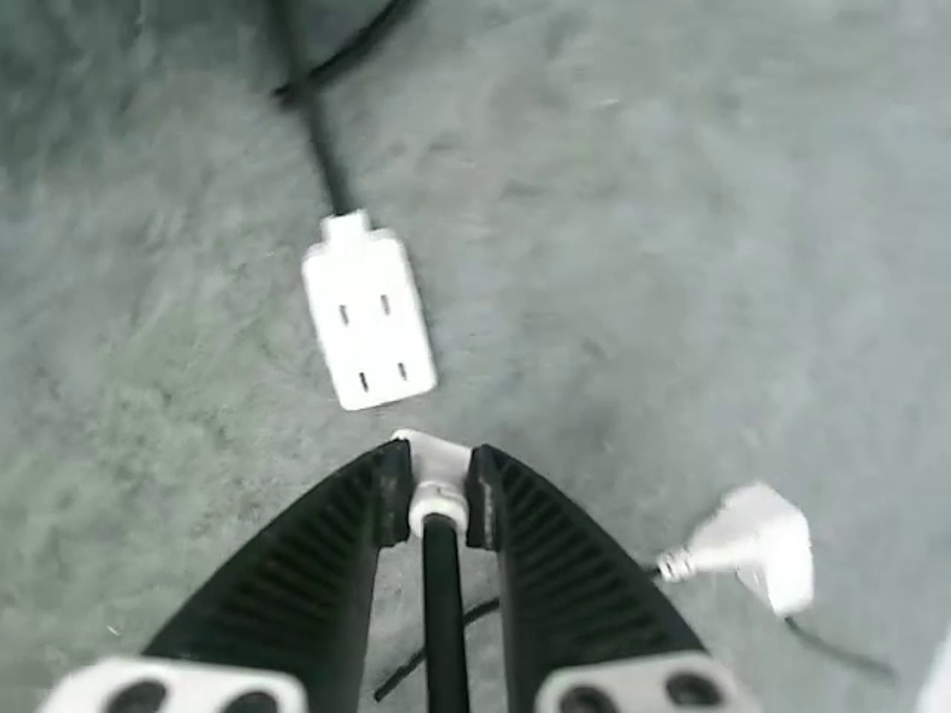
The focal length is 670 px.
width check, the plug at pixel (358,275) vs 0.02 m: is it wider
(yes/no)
Yes.
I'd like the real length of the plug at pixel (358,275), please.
I'd put the plug at pixel (358,275) at 0.057 m.
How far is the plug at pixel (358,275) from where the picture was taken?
Roughly 0.187 m.
